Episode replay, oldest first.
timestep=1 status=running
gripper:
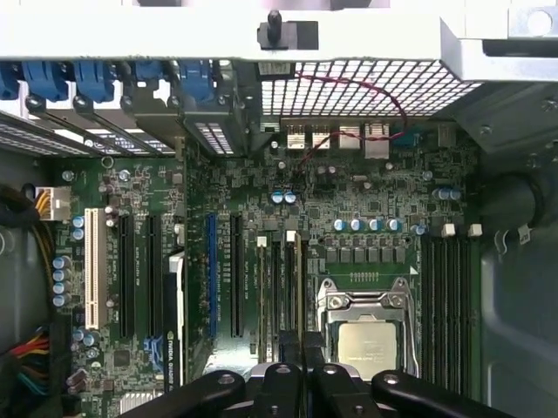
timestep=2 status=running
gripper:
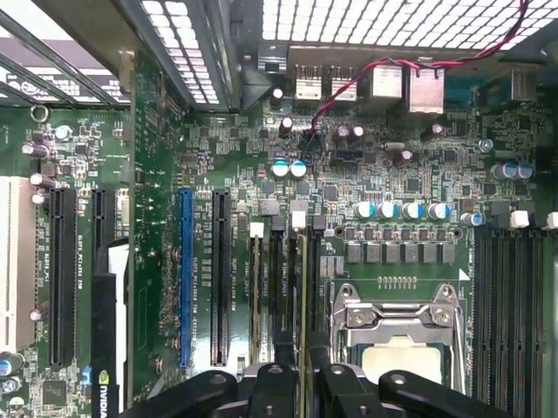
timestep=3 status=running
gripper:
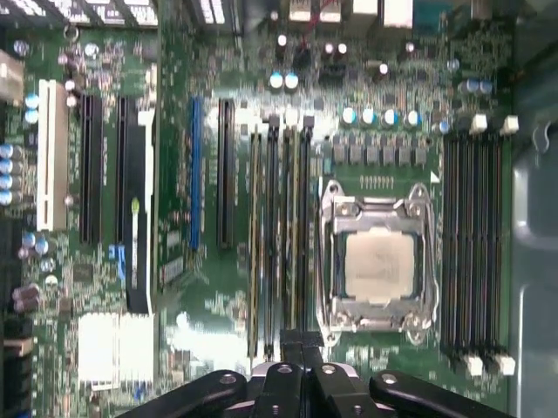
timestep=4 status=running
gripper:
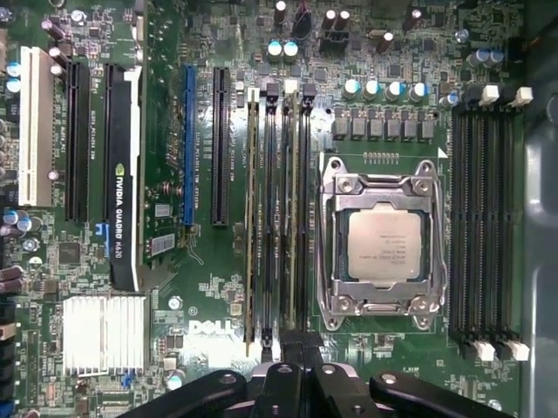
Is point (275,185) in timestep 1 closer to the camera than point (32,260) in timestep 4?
no
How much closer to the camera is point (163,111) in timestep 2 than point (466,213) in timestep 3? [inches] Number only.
3.2
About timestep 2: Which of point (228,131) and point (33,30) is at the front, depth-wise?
point (33,30)
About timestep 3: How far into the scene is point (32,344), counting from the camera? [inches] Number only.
8.2
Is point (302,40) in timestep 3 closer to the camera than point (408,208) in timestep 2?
no
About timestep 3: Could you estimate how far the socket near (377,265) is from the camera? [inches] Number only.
8.4
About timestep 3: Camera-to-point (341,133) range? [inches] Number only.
8.6
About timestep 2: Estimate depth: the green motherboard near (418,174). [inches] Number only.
7.5
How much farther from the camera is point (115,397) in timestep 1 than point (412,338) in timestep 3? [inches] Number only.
1.3
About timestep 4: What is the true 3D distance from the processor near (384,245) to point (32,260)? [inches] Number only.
8.0
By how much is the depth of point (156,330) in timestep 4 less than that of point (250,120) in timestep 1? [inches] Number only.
1.2
